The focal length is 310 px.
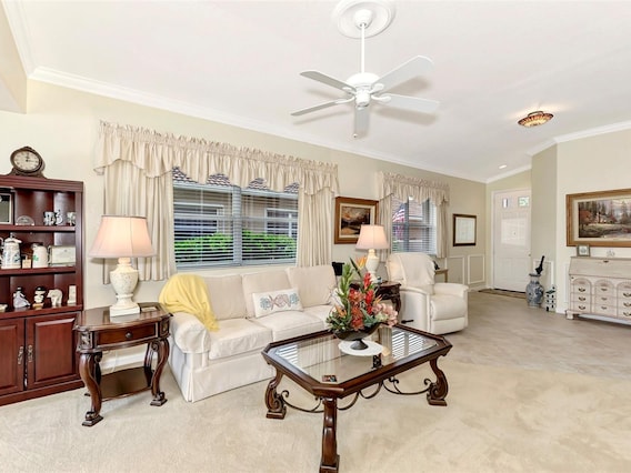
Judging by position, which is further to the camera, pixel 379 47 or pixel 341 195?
pixel 341 195

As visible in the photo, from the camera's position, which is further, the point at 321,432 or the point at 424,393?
the point at 424,393

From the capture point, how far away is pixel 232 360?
2656 millimetres

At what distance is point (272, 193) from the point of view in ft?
13.4

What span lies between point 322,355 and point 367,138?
11.1 feet

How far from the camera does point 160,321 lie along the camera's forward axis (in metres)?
2.43

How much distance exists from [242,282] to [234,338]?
0.86 metres

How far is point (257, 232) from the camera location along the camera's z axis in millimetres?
3972

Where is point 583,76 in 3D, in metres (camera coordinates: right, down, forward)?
(2.76, -1.65, 3.21)

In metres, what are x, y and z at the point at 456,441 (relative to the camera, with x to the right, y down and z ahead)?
(0.91, 1.33, 2.01)

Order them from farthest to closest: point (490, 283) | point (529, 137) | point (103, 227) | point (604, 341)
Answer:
1. point (490, 283)
2. point (529, 137)
3. point (604, 341)
4. point (103, 227)

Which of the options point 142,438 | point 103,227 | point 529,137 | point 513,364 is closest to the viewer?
point 142,438

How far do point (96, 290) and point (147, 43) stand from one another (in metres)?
2.23

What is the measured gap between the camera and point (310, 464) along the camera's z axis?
5.87 ft

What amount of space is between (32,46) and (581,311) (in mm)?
7283

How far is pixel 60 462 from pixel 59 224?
1.80 metres

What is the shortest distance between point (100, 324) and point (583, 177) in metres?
6.72

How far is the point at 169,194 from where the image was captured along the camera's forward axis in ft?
10.6

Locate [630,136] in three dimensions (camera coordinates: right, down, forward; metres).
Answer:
(4.63, -1.48, 4.60)

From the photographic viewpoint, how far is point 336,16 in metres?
2.14

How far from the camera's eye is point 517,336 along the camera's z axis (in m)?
4.07

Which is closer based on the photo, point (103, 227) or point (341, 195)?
point (103, 227)

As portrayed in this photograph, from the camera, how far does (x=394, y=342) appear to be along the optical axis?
2.54 meters
